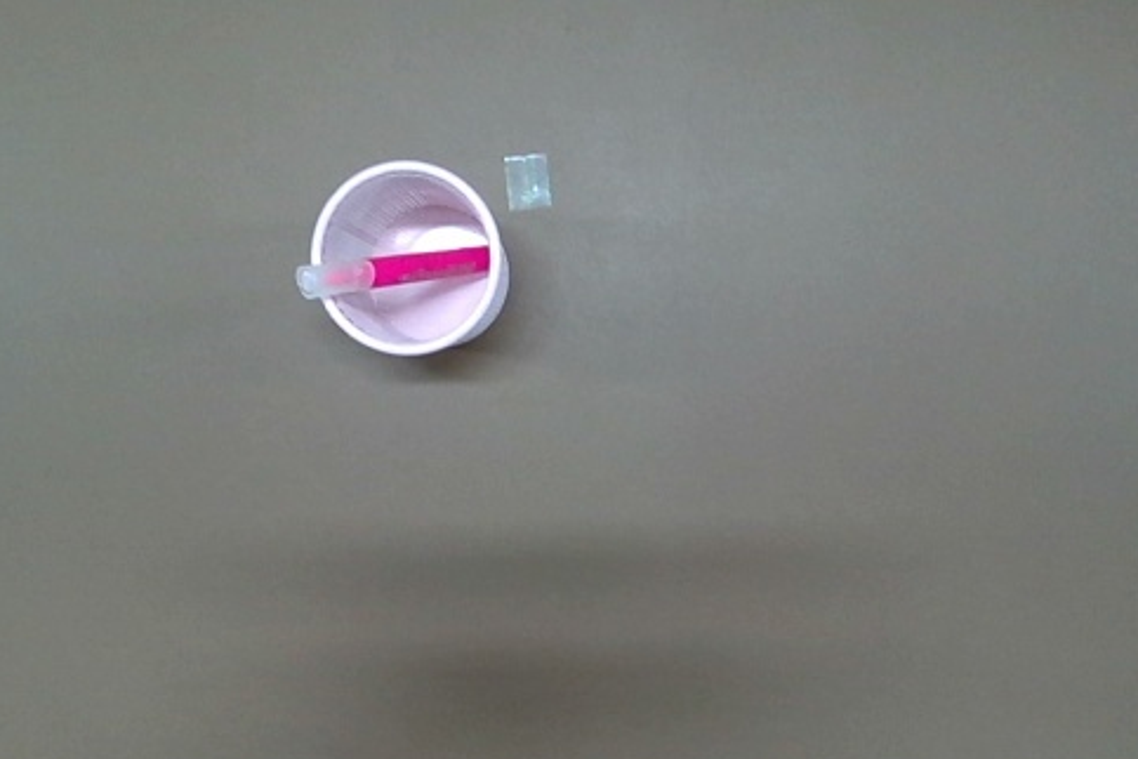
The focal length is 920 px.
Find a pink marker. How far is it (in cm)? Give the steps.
Location: (340, 279)
Edge pixels: (297, 284), (489, 259)
Span in pixels = sqrt((489 - 297)^2 + (284 - 259)^2) = 194 px
Real span ≈ 9.8 cm
Depth = focal length * real span / span in pixels = 920 * 9.8 / 194 = 46.5 cm
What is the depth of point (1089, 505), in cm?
52.3
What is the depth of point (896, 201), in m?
0.501
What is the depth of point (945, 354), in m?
0.514
